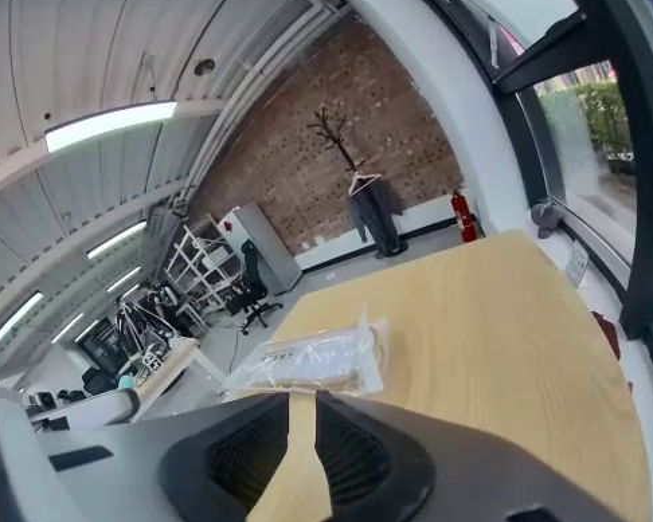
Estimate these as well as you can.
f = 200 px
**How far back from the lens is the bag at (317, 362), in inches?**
Roughly 10.9 inches.

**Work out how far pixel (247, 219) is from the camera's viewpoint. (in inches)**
Roughly 115.0 inches.

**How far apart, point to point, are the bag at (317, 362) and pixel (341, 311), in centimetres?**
Roughly 18.0 centimetres.

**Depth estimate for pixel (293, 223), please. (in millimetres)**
Roughly 3166 millimetres.

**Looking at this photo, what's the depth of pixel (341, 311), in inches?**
Roughly 17.5 inches.

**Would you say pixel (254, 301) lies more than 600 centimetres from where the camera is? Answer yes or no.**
No.

